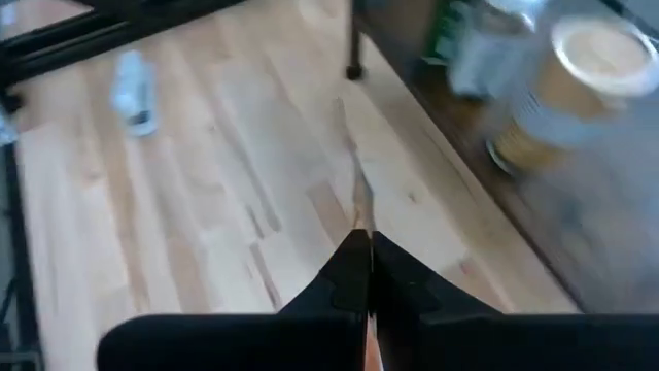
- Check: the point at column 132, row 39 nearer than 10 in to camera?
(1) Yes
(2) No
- (2)
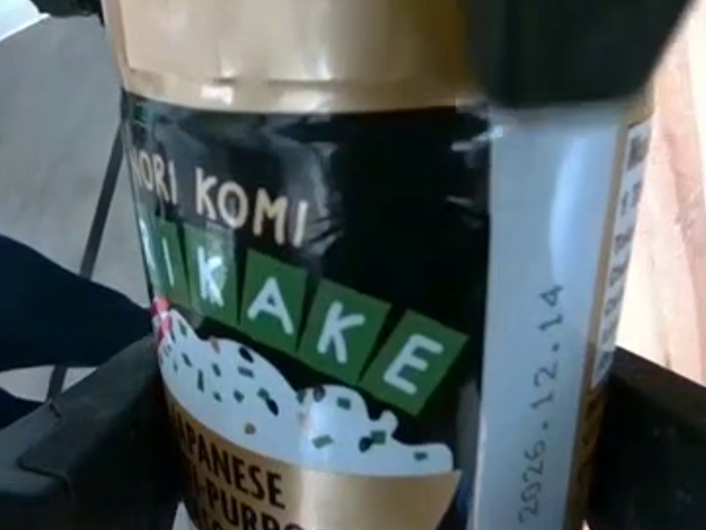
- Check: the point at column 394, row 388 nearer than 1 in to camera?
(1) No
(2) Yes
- (1)
